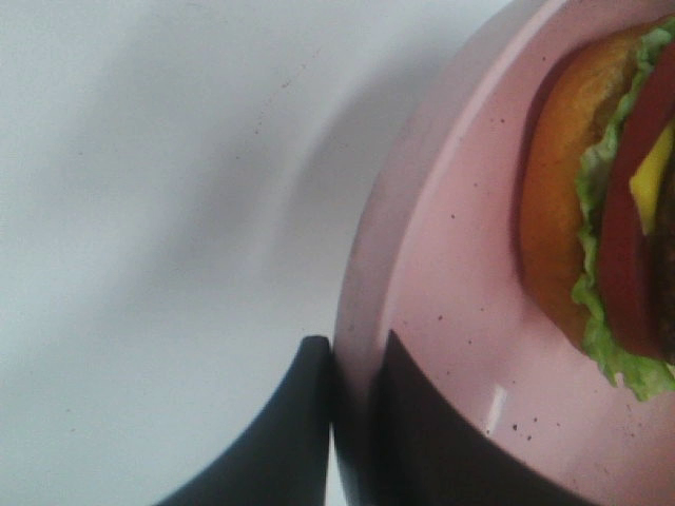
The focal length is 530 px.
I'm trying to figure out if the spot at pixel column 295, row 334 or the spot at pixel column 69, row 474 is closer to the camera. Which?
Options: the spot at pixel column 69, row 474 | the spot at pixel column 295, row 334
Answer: the spot at pixel column 69, row 474
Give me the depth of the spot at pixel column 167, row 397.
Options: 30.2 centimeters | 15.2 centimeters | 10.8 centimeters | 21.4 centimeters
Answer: 21.4 centimeters
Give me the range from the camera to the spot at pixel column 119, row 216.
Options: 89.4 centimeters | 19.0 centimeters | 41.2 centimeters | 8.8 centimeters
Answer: 19.0 centimeters
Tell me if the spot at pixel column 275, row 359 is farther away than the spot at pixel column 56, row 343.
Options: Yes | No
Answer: Yes
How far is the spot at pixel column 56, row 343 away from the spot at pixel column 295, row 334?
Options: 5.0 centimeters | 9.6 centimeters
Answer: 9.6 centimeters
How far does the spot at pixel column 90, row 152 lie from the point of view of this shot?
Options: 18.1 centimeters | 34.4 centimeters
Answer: 18.1 centimeters
